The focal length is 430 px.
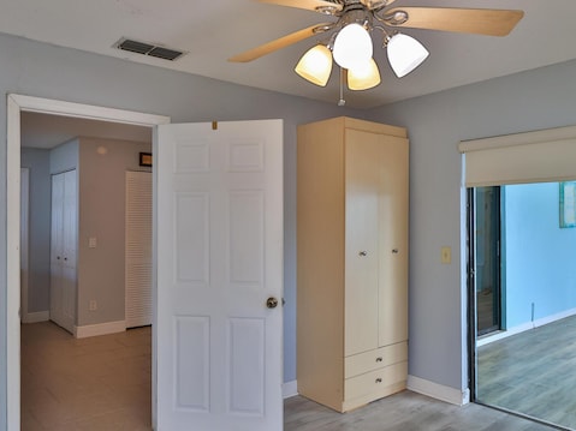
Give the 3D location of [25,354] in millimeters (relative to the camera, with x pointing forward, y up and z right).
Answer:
(4396, -1459, -2742)

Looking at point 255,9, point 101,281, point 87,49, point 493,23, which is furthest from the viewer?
point 101,281

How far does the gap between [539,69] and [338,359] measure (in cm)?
248

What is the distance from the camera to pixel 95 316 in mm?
5209

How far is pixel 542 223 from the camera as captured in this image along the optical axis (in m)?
4.57

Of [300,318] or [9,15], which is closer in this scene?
[9,15]

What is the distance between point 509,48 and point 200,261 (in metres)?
2.32

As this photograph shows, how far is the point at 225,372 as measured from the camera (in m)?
2.76

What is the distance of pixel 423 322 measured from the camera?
3.59 metres

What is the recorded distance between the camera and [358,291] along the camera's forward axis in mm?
3274

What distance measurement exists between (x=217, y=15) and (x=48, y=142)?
427cm

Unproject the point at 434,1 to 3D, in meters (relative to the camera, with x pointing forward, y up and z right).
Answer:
(1.99, 0.99, 0.68)

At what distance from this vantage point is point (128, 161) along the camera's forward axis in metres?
5.48

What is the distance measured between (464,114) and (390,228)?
1057 millimetres

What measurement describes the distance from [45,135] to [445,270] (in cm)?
453

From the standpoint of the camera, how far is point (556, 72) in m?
2.89

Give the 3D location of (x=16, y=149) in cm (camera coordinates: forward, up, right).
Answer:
(232, 36, -150)

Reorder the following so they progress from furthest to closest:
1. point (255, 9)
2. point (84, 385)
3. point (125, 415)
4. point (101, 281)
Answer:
point (101, 281), point (84, 385), point (125, 415), point (255, 9)

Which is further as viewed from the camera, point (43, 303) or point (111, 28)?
point (43, 303)

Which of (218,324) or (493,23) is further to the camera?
(218,324)

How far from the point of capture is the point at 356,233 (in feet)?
10.7

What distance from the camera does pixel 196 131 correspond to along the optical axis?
278 cm

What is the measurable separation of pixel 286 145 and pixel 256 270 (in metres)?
1.21
